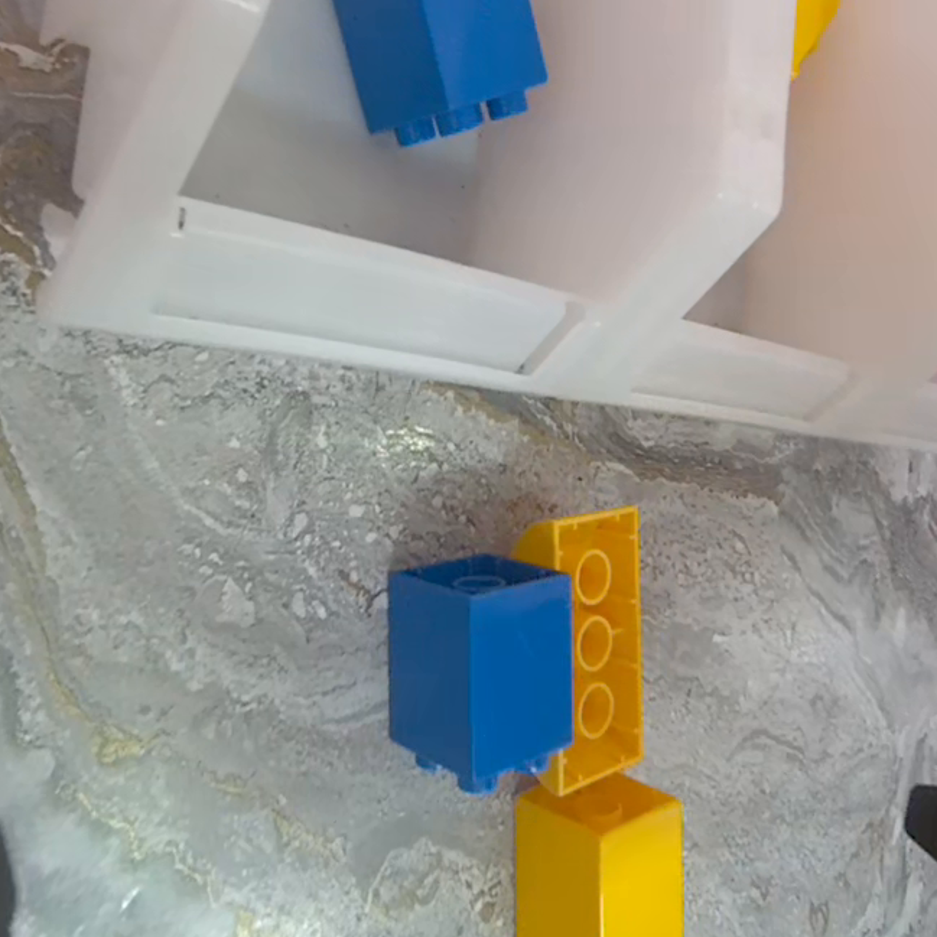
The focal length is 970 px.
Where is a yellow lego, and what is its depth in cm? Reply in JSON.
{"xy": [601, 839], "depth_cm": 23.8}
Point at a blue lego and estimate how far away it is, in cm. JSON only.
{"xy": [477, 617], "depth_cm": 21.4}
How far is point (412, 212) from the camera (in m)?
0.24
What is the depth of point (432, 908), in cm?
24.4
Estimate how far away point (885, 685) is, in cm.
39.4
